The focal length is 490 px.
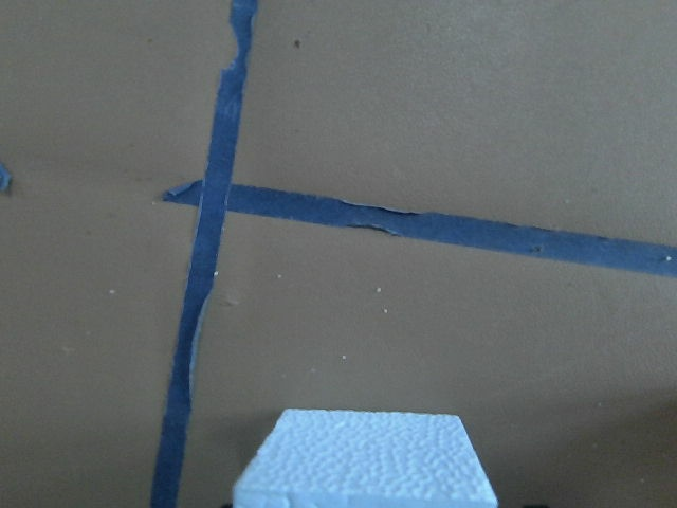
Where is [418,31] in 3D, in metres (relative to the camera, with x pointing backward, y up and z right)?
(-0.170, 0.077, 0.027)

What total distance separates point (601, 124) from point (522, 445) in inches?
4.35

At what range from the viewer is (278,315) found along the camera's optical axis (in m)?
0.172

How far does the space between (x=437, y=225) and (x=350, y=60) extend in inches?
2.58

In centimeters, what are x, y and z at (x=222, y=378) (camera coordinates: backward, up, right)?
(-17.3, -4.5, -4.1)

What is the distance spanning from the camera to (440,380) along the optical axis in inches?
6.55

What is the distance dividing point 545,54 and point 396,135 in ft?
0.187

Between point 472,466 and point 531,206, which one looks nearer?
point 472,466

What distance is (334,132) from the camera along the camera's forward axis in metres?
0.172

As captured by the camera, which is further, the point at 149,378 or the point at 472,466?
the point at 149,378

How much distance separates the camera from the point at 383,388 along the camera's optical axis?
168mm

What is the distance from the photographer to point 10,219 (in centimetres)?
18.2

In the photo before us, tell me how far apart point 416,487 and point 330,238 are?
8.5 centimetres

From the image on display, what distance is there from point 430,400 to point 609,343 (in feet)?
0.204

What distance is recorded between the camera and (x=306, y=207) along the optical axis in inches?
6.77

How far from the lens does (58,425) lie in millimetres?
178

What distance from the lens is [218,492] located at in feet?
0.565

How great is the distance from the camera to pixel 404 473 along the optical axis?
4.76 inches

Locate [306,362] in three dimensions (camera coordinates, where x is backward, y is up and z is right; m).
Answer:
(-0.171, -0.038, -0.012)

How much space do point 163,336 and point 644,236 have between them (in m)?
0.168
